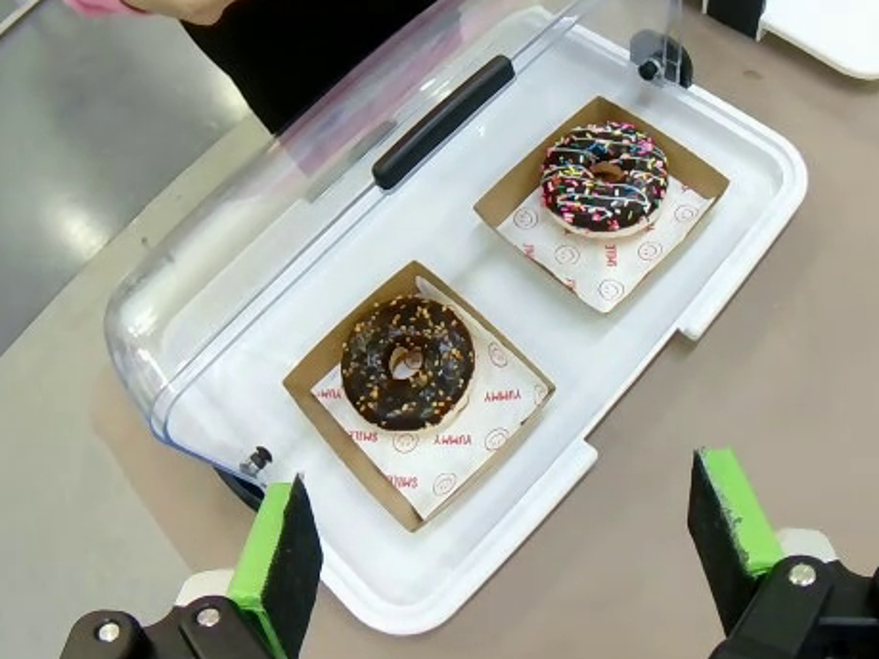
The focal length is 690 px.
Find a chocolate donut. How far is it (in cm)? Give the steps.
Location: (408, 326)
Opposite edges: (407, 297), (407, 430)
Apparent size = 430 − 297 = 133 px
True size ≈ 9.2 cm
Depth = focal length × true size / apparent size = 690 × 9.2 / 133 = 47.7 cm
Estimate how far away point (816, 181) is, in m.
0.51
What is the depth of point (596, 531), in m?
0.42
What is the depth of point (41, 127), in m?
2.02
